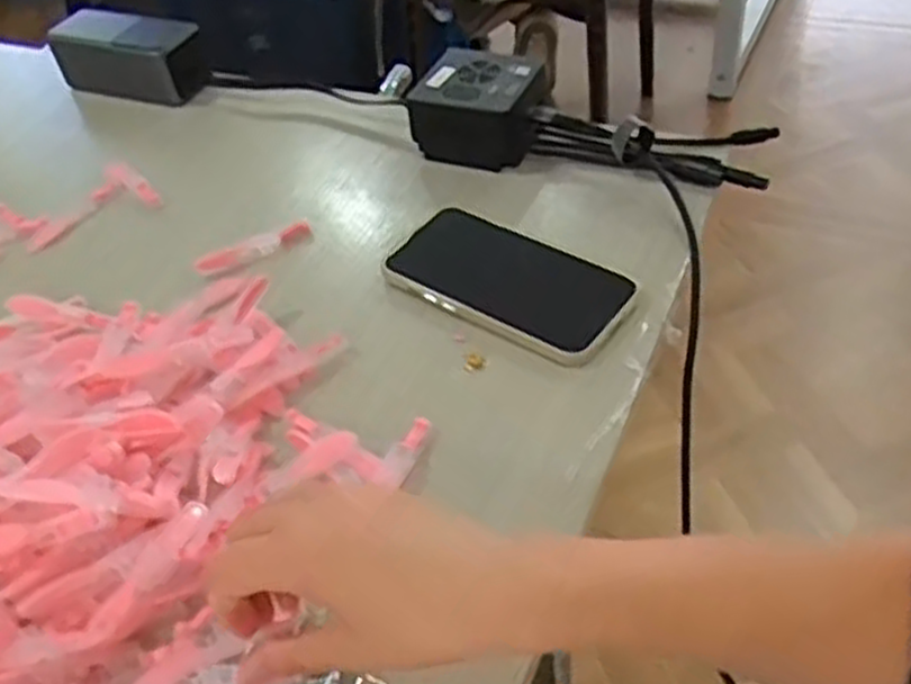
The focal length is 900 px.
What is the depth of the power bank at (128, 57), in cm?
74.4
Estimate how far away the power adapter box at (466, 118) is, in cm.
62.3
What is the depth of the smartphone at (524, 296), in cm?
53.7
